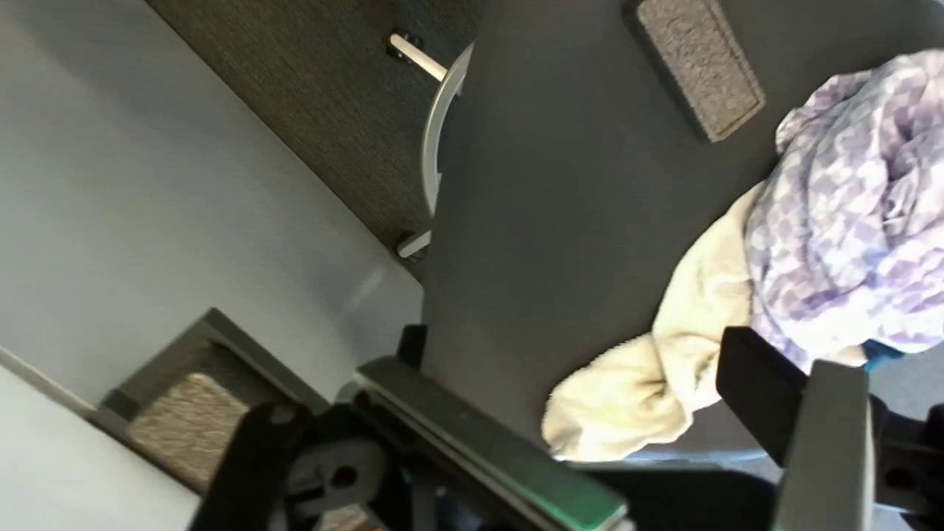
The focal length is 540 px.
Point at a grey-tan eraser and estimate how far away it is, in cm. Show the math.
Pixel: (686, 28)
Opposite edges: (670, 75), (736, 42)
Size in pixels = √((736 - 670)² + (75 - 42)²) = 74 px
Actual size ≈ 5.4 cm
Distance = focal length × actual size / size in pixels = 540 × 5.4 / 74 = 39.4 cm
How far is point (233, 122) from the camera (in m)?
0.948
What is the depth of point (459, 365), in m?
0.525
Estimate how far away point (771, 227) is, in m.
0.468
